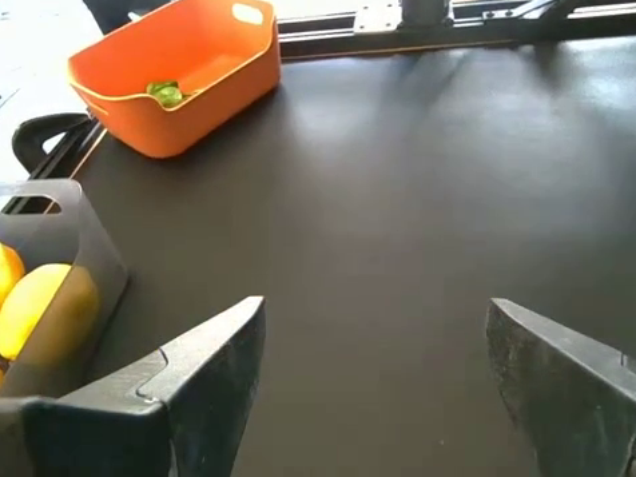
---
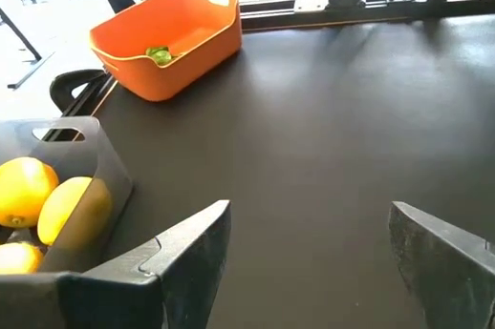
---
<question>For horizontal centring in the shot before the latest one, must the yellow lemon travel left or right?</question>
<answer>right</answer>
